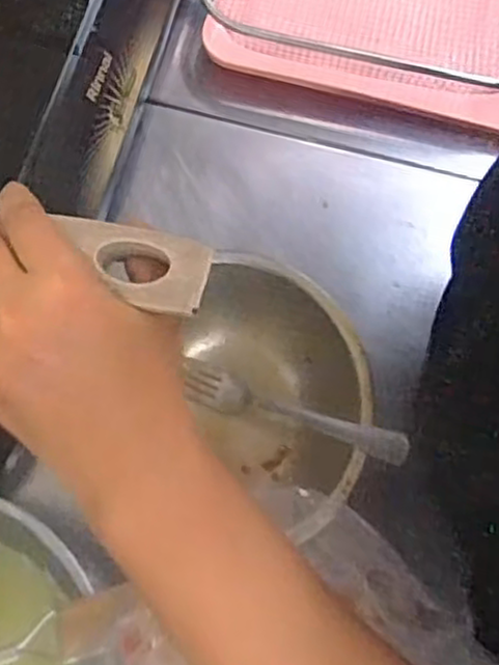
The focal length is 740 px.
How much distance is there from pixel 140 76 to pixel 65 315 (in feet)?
1.059

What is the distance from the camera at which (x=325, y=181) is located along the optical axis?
58.4 cm

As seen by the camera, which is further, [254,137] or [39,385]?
[254,137]

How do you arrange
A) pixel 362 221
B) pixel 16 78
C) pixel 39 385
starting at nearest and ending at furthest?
pixel 39 385, pixel 16 78, pixel 362 221

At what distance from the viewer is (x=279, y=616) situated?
299 millimetres

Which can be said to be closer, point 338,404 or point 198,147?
point 338,404

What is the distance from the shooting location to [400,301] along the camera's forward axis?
0.568m

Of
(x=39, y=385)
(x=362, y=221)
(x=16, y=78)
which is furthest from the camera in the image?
(x=362, y=221)

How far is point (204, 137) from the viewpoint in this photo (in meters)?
0.589

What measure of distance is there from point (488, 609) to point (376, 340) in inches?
8.67

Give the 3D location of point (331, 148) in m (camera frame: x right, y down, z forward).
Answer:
(0.067, -0.150, 0.589)

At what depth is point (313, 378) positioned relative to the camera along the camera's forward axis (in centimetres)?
52.1

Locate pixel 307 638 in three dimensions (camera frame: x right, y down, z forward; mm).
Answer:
(19, 101, 300)

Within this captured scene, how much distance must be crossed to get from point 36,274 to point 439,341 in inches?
8.17

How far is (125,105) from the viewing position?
1.757 ft

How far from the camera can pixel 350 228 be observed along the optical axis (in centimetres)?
58.0

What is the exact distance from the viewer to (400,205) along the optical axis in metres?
0.583

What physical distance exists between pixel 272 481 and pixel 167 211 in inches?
8.29

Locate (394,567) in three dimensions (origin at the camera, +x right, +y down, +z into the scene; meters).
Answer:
(0.065, 0.099, 0.380)

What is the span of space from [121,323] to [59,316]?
0.025 meters

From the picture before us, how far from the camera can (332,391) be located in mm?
517

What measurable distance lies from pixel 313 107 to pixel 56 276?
0.368 meters
